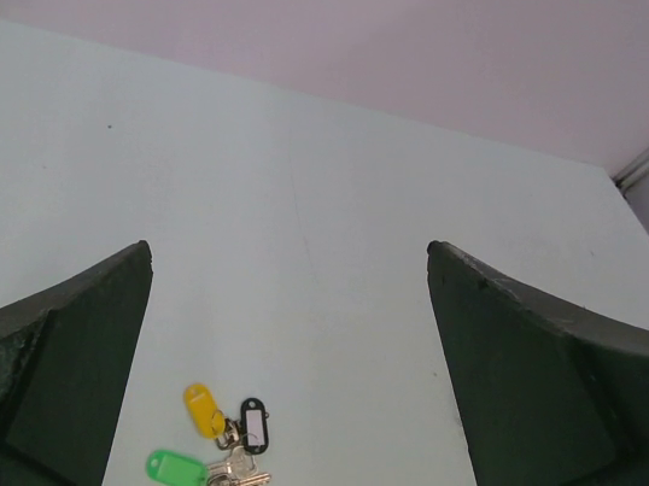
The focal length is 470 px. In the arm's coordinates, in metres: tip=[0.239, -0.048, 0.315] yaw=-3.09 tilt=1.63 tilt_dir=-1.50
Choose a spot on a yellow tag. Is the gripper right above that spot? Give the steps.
Yellow tag: pixel (208, 416)
Going straight down, the gripper lands at: (172, 481)
Offset right in the picture ≈ 0.022 m
Offset up in the picture ≈ 0.048 m
Picture right, in the arm's axes = (cos(yaw), sin(yaw)) = (cos(-3.09), sin(-3.09)) = (-0.999, -0.052)
Picture up, in the arm's axes = (-sin(yaw), cos(yaw)) = (0.052, -0.999)
Move = offset right · picture right + offset up · picture up = 0.022 · (-0.999, -0.052) + 0.048 · (0.052, -0.999) = (-0.019, -0.049) m
New position = tip + move = (0.239, -0.048) + (-0.019, -0.049) = (0.220, -0.097) m
Length of the move = √((-0.019)² + (-0.049)²) = 0.053 m
Lined up (within 0.02 m)? 0.053 ≥ 0.02, so no
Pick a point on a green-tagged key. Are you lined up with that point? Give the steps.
Green-tagged key: pixel (170, 468)
Going straight down, the gripper lands at: (172, 481)
Offset right in the picture ≈ -0.003 m
Offset up in the picture ≈ 0.006 m
Picture right, in the arm's axes = (cos(yaw), sin(yaw)) = (cos(-3.09), sin(-3.09)) = (-0.999, -0.052)
Picture up, in the arm's axes = (-sin(yaw), cos(yaw)) = (0.052, -0.999)
Move = offset right · picture right + offset up · picture up = -0.003 · (-0.999, -0.052) + 0.006 · (0.052, -0.999) = (0.003, -0.006) m
New position = tip + move = (0.239, -0.048) + (0.003, -0.006) = (0.242, -0.054) m
Length of the move = √(0.003² + (-0.006)²) = 0.007 m
Lined up (within 0.02 m)? 0.007 < 0.02, so yes
